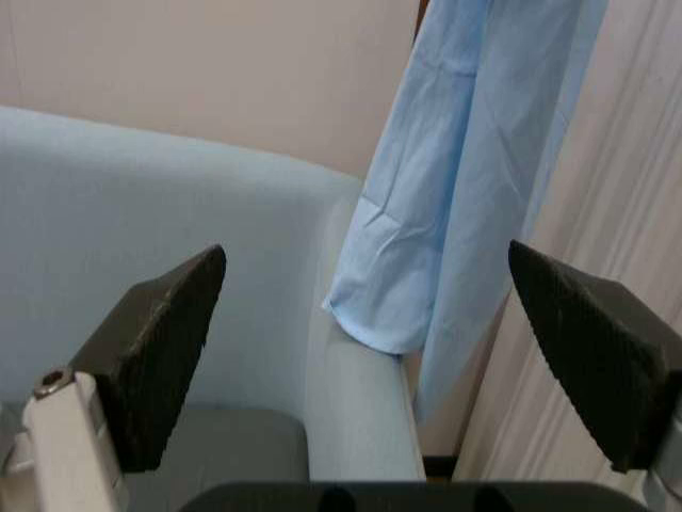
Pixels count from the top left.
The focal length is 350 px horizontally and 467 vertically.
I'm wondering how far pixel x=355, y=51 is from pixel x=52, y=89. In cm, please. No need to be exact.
approximately 56 cm
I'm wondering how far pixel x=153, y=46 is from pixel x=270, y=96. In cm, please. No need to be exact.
approximately 22 cm
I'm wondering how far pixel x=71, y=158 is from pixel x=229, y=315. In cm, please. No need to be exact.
approximately 32 cm
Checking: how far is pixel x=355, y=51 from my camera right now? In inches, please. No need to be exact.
approximately 26 in
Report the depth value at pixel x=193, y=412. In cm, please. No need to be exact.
approximately 68 cm
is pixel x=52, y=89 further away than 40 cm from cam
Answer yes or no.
yes
